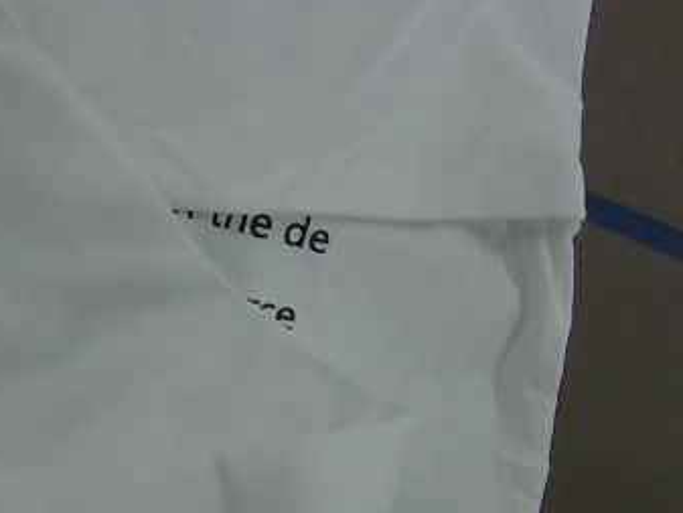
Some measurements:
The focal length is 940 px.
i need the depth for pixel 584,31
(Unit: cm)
31.4cm

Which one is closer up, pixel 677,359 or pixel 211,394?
pixel 211,394

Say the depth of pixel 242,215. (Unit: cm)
24.4cm

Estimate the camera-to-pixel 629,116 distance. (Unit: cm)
33.8cm

